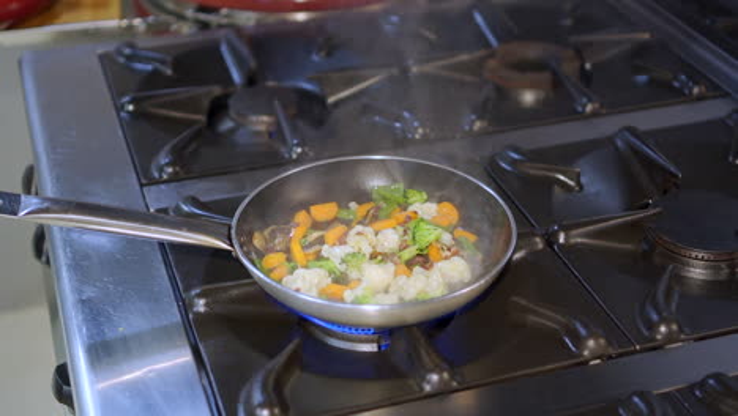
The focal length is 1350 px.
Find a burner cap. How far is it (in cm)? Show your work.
Position in the image: (265, 111)
Endpoints: (229, 106), (325, 104)
Span in the image = √((325 − 229)² + (106 − 104)²) = 96 px
Actual span ≈ 11.1 cm
Distance = focal length × actual span ÷ span in the image = 1350 × 11.1 ÷ 96 = 156.1 cm
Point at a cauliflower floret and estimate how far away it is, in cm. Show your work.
Position in the image: (418, 286)
Endpoints: (390, 287), (445, 284)
Span in the image = √((445 − 390)² + (287 − 284)²) = 55 px
Actual span ≈ 4.8 cm
Distance = focal length × actual span ÷ span in the image = 1350 × 4.8 ÷ 55 = 117.8 cm
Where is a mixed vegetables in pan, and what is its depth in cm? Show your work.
Position in the image: (371, 249)
Endpoints: (256, 259), (475, 246)
Span in the image = √((475 − 256)² + (259 − 246)²) = 219 px
Actual span ≈ 20.0 cm
Distance = focal length × actual span ÷ span in the image = 1350 × 20.0 ÷ 219 = 123.3 cm
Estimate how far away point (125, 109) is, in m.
1.546
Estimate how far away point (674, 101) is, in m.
1.548
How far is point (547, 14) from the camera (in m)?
1.770
